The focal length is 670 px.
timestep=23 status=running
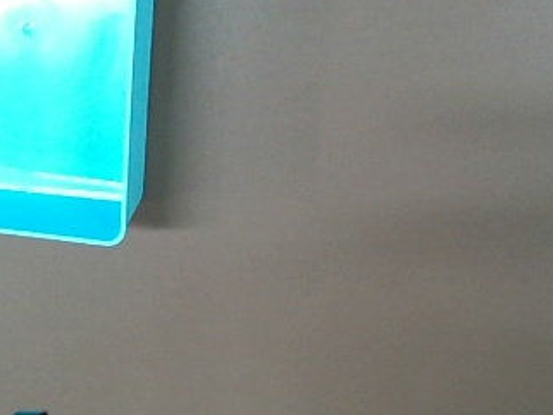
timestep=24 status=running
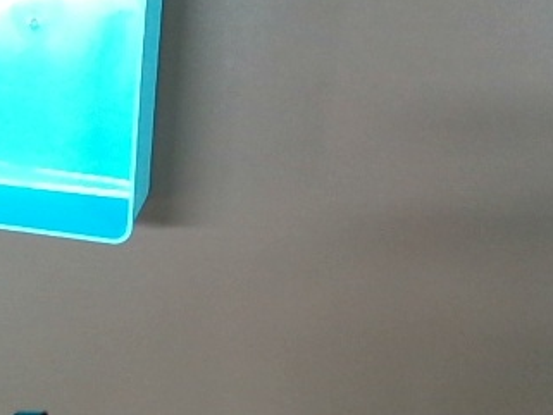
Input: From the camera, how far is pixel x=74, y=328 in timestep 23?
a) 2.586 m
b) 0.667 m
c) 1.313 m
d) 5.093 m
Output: b
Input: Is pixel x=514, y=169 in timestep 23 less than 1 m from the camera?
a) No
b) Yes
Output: b
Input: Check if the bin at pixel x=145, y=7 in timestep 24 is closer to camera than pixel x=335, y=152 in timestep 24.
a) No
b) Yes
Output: b
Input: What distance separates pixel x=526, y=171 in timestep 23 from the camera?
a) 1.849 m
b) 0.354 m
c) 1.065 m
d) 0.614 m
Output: d
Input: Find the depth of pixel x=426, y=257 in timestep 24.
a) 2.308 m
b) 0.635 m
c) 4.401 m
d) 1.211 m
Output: b
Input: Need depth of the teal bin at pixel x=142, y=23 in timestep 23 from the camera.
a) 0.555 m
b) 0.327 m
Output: a
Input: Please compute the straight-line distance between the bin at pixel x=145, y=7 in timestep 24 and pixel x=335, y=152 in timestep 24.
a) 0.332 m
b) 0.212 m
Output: b
